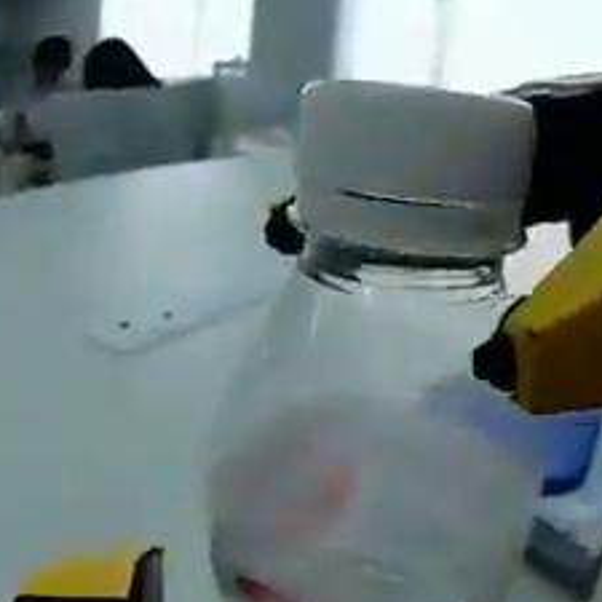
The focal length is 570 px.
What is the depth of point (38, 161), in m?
1.629
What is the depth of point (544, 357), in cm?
6.0
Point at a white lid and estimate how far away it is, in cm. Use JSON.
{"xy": [405, 172], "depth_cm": 6.5}
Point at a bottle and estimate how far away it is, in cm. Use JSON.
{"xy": [375, 480], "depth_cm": 7.1}
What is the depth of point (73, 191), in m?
0.801
